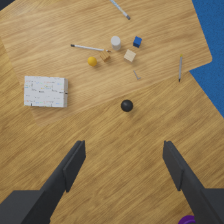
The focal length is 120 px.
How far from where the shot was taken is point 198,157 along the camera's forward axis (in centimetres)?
40.8

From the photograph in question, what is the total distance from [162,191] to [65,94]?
48.6 centimetres

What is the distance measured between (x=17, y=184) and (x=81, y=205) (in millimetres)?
228

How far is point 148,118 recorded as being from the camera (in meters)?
0.421

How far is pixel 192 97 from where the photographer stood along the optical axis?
0.401 m

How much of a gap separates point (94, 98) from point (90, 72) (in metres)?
0.091

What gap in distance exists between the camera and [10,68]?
46.1cm

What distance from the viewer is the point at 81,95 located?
44.0 cm

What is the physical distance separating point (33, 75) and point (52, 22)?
19.3cm

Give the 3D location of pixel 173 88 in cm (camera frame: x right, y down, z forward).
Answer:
(22.6, -8.3, 40.7)

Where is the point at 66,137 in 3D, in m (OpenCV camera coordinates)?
(-0.153, 0.086, 0.453)

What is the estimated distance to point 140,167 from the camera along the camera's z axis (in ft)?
1.414

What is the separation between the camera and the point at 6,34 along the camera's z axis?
0.457 meters

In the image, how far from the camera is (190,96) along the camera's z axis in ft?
1.317

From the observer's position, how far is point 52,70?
44.7 cm

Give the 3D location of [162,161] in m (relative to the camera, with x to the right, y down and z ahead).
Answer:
(0.185, 0.180, 0.422)
